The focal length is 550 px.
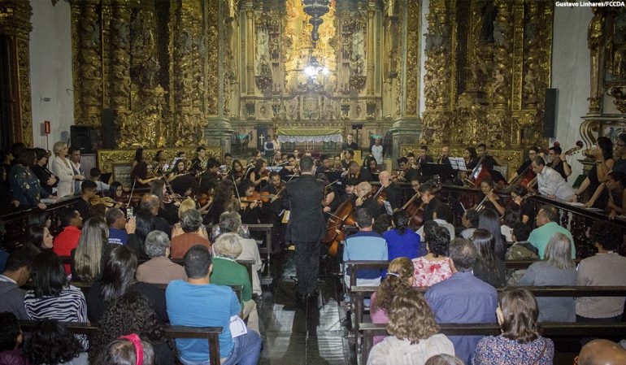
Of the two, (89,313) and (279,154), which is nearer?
(89,313)

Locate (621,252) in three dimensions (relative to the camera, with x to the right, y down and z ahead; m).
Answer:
(3.76, 0.85, 6.73)

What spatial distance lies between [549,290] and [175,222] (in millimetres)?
6314

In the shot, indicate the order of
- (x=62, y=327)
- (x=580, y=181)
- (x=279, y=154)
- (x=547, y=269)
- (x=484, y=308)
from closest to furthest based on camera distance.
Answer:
(x=62, y=327)
(x=484, y=308)
(x=547, y=269)
(x=580, y=181)
(x=279, y=154)

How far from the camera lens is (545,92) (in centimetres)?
1505

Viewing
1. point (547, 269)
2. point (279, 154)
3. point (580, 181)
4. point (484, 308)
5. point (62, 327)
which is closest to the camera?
point (62, 327)

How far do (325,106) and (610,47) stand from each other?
1579cm

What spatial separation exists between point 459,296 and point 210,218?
5.61 meters

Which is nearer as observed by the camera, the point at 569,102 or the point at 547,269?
the point at 547,269

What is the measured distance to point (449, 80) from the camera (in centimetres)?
1766

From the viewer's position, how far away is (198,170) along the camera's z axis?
1402 centimetres

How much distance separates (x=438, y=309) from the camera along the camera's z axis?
409 cm

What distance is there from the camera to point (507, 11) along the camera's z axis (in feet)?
51.6

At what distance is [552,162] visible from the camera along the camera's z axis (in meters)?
10.5

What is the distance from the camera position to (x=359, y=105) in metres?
26.2

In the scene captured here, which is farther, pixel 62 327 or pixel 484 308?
pixel 484 308

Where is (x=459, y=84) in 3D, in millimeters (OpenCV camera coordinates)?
(4704, -3127, 17672)

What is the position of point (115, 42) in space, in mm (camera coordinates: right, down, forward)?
(-5674, -4024, 15867)

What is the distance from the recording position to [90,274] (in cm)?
505

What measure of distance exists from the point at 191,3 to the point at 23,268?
1441 centimetres

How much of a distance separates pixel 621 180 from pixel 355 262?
4.24 metres

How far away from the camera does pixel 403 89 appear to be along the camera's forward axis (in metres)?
18.8

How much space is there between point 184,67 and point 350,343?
44.2 feet
